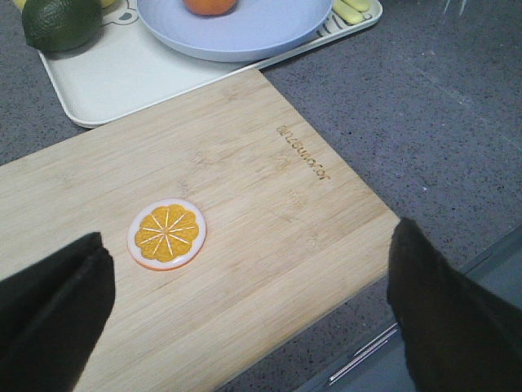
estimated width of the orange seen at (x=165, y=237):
5.8 cm
